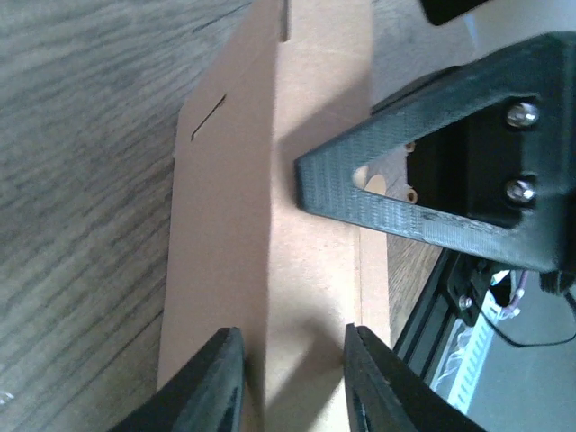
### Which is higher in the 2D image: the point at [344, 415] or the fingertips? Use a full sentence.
In the 2D image, the fingertips appear higher than the point at [344, 415].

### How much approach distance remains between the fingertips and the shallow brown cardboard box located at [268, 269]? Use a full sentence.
Only counting the approach direction, the shallow brown cardboard box located at [268, 269] is forward of the fingertip plane by 0.008 m.

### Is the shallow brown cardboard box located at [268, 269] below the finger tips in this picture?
No.

